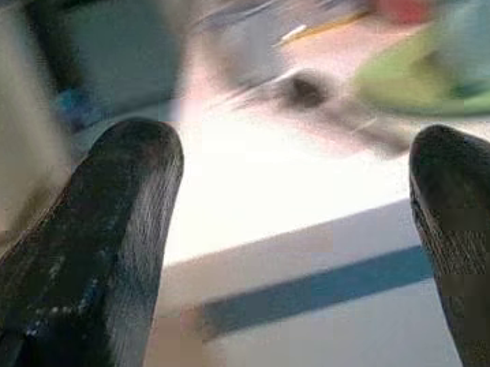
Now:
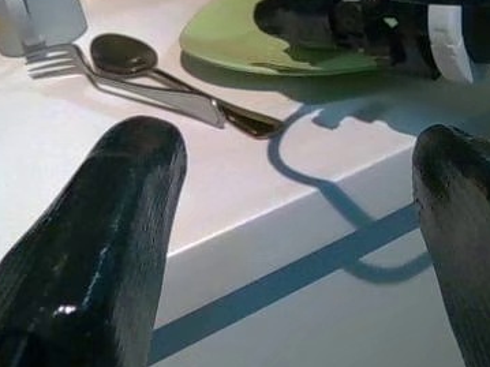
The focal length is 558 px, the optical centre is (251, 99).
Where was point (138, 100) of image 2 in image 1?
[318, 123]
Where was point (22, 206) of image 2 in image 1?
[228, 188]
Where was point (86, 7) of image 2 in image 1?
[290, 52]
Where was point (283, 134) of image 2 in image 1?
hidden
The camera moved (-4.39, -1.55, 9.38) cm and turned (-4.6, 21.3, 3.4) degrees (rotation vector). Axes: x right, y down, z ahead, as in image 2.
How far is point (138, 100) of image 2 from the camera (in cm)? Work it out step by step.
Match in image 1: (318, 123)
Lens distortion: small
Without the rotation = (318, 123) rotated by (4.6, -21.3, -3.4) degrees = (107, 80)
Disparity in x = 107 - 138 = -31 px
Pixels from centre = 107 - 251 = -144 px
Depth = (focal length · move right - pixels from centre · move ahead) / disparity = (558 · (-4.39) - (-144) · 9.38) / (-31) = (-2449.62 - (-1350.72)) / (-31) = -1098.9 / (-31) = 35.4 cm
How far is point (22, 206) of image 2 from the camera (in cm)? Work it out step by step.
Match in image 1: (228, 188)
Lens distortion: small
Without the rotation = (228, 188) rotated by (4.6, -21.3, -3.4) degrees = (13, 156)
Disparity in y = 156 - 206 = -50 px
Pixels from centre = 156 - 99 = 57 px
Depth = (focal length · move down - pixels from centre · move ahead) / disparity = (558 · (-1.55) - 57 · 9.38) / (-50) = (-864.9 - 534.66) / (-50) = -1399.56 / (-50) = 28.0 cm
